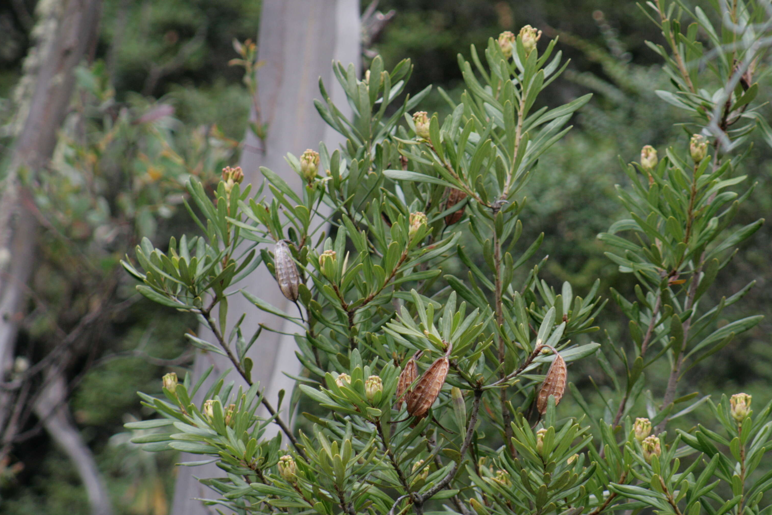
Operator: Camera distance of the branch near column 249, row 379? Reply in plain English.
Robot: That's 90 centimeters.
